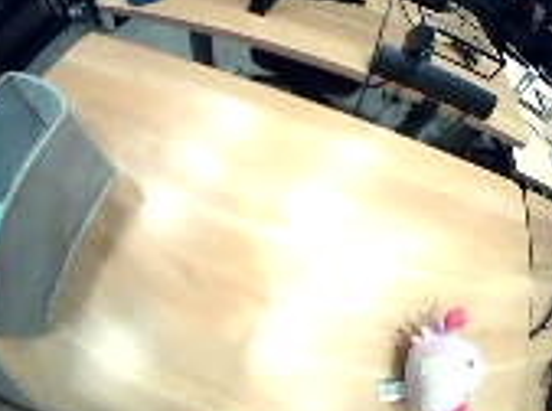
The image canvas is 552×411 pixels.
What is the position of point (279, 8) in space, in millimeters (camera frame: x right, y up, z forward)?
(-7, 457, 454)

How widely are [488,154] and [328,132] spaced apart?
53.41 inches

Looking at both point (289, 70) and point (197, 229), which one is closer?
point (197, 229)

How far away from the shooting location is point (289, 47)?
411mm

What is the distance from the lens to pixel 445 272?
36.5cm

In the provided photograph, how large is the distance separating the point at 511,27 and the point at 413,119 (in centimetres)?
208.9

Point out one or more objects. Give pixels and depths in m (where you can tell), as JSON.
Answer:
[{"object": "wooden table", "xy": [292, 249], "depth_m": 0.366}, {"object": "pale grey container", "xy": [14, 203]}]

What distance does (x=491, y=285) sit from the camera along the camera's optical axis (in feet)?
1.175

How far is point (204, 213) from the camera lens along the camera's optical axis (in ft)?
1.222

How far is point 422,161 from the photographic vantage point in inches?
16.86

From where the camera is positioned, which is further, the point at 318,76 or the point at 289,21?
the point at 318,76

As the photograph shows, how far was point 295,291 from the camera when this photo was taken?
1.144 feet

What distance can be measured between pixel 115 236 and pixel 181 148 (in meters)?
0.175

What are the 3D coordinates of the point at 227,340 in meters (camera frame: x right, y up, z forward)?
(-0.068, -0.185, 0.323)

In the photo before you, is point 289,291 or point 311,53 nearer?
point 289,291

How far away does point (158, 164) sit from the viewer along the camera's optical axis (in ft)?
1.271

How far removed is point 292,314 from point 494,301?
0.378 meters

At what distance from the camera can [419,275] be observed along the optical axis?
0.362 m
